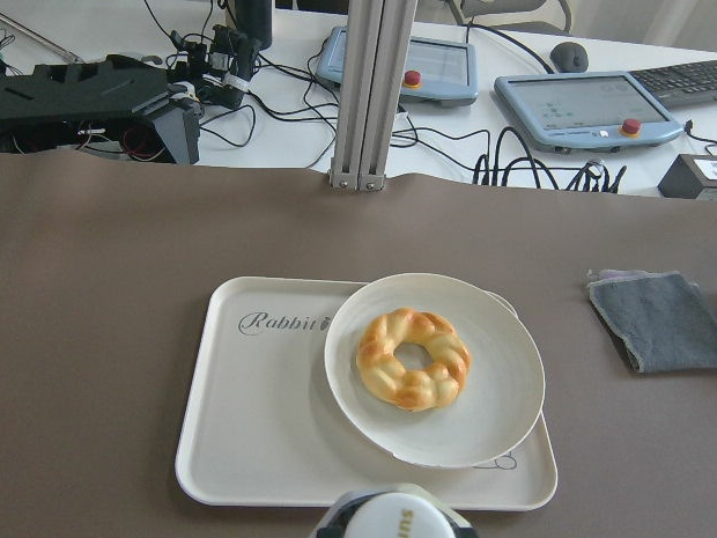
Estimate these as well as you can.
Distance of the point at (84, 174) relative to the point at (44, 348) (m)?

That's roughly 0.238 m.

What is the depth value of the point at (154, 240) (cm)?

The point at (154, 240) sits about 57.3 cm away.

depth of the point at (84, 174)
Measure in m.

Roughly 0.626 m.

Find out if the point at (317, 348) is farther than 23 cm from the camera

yes

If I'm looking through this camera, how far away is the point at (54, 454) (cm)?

About 41.8 cm from the camera.

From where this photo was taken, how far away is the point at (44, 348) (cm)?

Depth: 47.6 cm.

